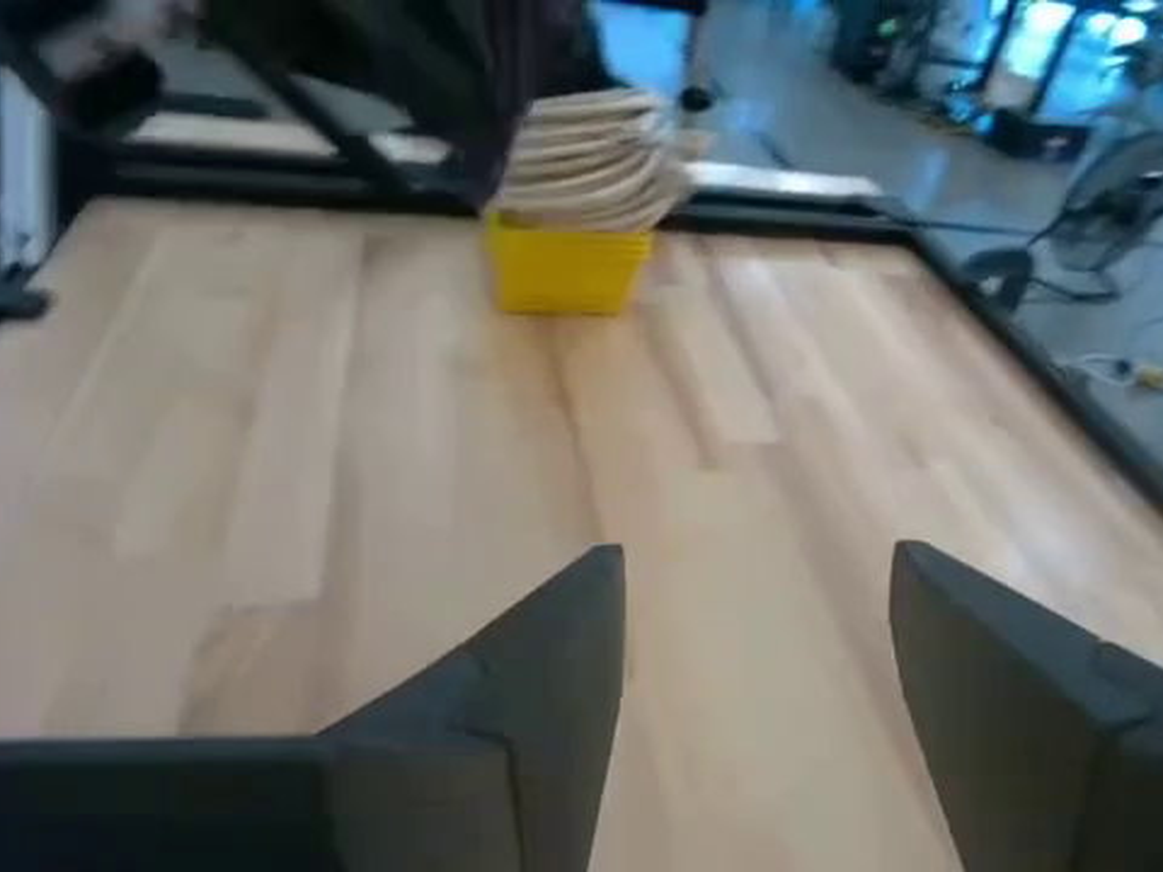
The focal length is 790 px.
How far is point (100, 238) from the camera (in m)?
0.568
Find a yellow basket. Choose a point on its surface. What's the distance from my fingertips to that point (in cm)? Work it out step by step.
Where the fingertips would meet: pixel (767, 576), depth ≈ 10.9 cm
Yellow basket: pixel (565, 270), depth ≈ 56.6 cm
Ahead = object depth - fingertip depth = 56.6 - 10.9 = 45.7 cm
Right of the fingertips ≈ -10.0 cm
Down from the fingertips ≈ -14.2 cm
Total distance = √(ahead² + right² + down²) = √(45.7² + (-10.0)² + (-14.2)²) = 48.9 cm
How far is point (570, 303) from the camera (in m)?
0.588
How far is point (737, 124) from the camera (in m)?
3.928
